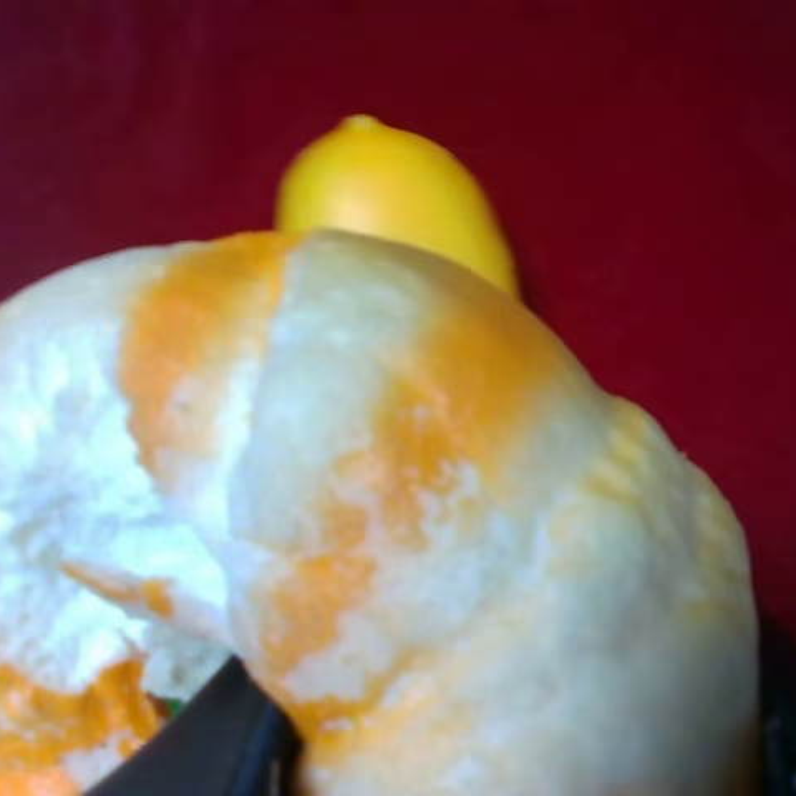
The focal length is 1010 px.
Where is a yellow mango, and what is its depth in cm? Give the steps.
Location: (392, 189)
Endpoints: (293, 163), (498, 223)
Size in pixels = √((498 - 293)² + (223 - 163)²) = 214 px
Physical size ≈ 5.2 cm
Depth = focal length · physical size / size in pixels = 1010 · 5.2 / 214 = 24.5 cm
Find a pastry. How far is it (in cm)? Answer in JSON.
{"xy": [373, 531], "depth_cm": 8.0}
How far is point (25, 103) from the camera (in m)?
0.267
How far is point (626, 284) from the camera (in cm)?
28.5
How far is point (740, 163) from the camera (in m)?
0.280
